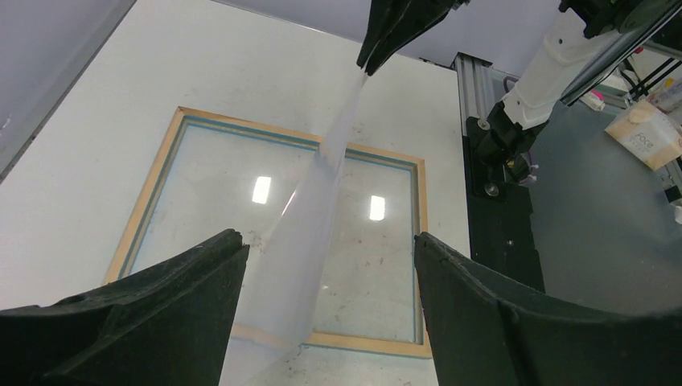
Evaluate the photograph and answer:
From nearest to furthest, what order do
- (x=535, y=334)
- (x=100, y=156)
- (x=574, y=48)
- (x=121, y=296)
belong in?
(x=535, y=334)
(x=121, y=296)
(x=574, y=48)
(x=100, y=156)

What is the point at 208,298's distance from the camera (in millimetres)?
109

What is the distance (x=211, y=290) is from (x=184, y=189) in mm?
458

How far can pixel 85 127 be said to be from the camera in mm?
535

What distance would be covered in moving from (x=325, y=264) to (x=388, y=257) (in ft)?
0.335

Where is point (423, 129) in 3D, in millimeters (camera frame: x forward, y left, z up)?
(705, -171, 139)

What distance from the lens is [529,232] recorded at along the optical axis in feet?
2.091

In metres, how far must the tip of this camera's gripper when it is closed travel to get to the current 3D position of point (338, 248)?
0.393

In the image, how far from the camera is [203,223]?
50.7cm

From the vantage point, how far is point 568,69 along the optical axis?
45.9 cm

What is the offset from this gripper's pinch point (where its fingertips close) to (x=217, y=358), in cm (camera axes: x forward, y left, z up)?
(-3.1, 3.6, -3.8)

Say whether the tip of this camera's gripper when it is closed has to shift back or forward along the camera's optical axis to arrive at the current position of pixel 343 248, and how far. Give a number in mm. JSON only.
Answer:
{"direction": "forward", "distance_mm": 390}

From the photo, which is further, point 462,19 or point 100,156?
point 462,19

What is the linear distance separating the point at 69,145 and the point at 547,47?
691 millimetres

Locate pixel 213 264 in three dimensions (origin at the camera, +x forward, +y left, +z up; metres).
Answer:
(0.113, 0.041, -0.022)

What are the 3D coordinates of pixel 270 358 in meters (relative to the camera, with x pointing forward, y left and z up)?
(0.444, 0.088, -0.206)

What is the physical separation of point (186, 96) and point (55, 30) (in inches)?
8.56

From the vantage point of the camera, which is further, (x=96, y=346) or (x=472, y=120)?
(x=472, y=120)

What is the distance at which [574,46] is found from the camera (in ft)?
1.391

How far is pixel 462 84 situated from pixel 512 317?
0.830 m

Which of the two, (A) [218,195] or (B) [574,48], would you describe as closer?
(B) [574,48]

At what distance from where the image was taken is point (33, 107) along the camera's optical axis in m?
0.533

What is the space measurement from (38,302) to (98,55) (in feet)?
1.405

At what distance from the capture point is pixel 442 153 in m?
0.684

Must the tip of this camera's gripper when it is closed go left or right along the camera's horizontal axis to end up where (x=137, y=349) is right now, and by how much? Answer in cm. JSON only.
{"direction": "left", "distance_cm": 3.7}

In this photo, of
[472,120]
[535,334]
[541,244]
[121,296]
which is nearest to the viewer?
[535,334]

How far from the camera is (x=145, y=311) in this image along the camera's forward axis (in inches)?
2.94
